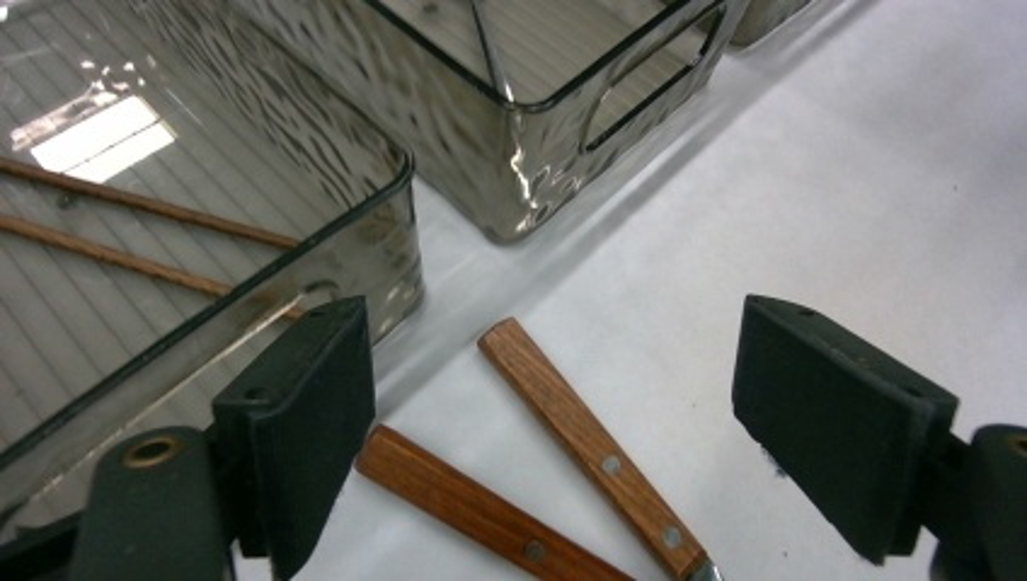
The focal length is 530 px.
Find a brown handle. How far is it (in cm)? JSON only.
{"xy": [507, 344], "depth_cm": 18.4}
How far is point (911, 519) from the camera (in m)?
0.068
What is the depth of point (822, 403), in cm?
7.7
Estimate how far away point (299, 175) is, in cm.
21.9
